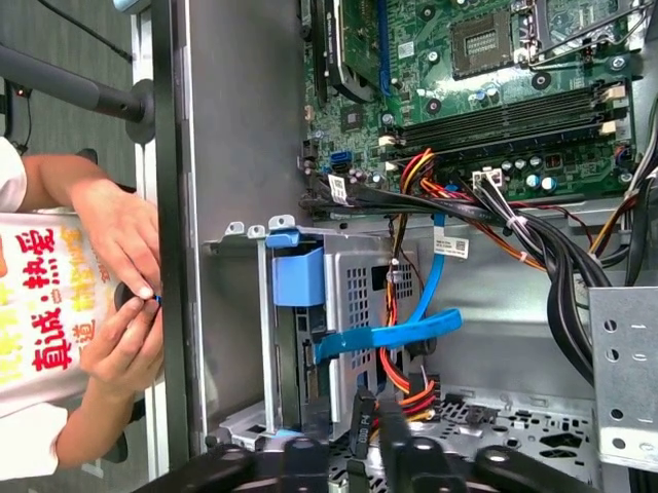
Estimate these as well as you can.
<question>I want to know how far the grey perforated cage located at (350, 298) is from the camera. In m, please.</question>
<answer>0.231</answer>
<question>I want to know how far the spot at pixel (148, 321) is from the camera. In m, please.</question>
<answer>0.468</answer>
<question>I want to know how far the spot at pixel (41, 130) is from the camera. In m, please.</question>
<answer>2.316</answer>
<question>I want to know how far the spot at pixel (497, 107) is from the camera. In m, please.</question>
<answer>0.287</answer>
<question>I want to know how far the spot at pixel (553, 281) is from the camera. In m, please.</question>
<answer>0.199</answer>
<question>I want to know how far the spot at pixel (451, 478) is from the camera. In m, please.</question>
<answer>0.093</answer>
